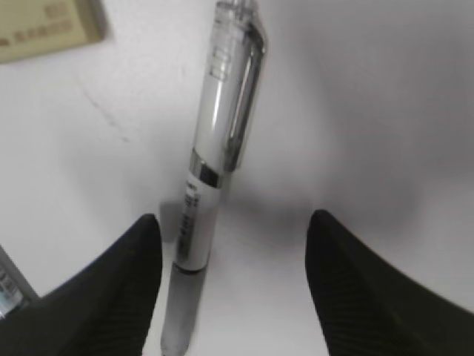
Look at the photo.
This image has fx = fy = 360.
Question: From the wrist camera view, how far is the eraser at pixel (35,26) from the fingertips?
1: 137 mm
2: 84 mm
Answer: 2

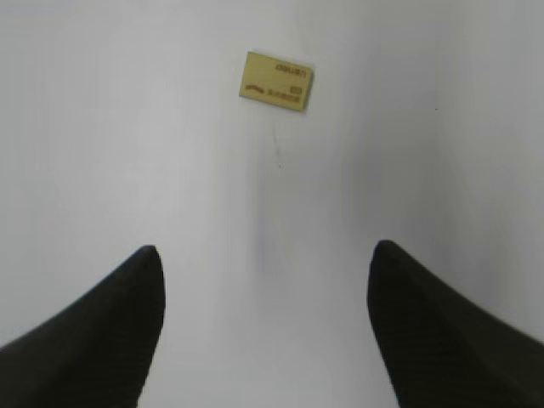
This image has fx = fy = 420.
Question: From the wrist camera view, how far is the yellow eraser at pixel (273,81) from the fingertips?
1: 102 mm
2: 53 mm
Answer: 1

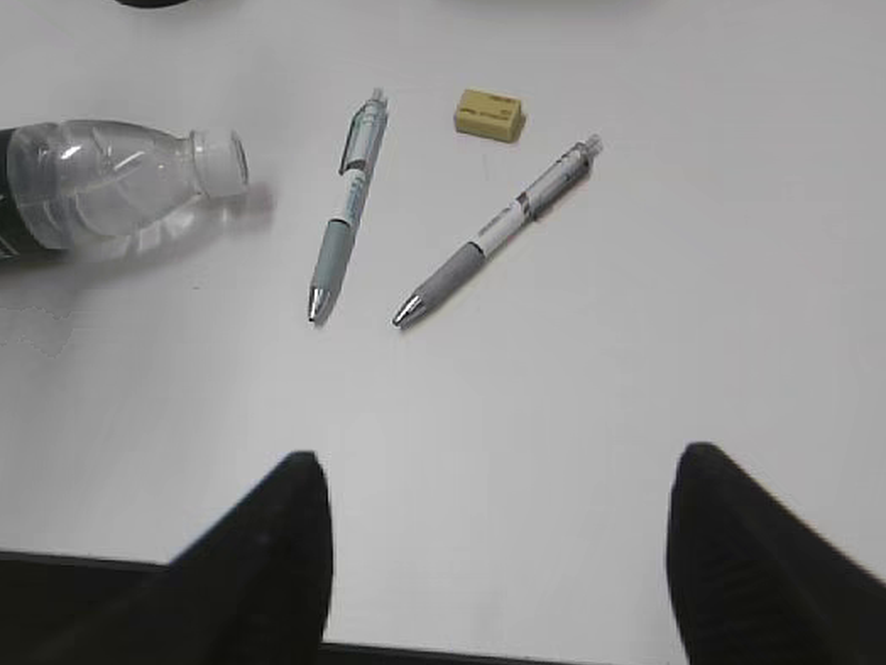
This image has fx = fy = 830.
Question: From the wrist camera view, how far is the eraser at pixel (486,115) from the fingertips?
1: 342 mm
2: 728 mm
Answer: 1

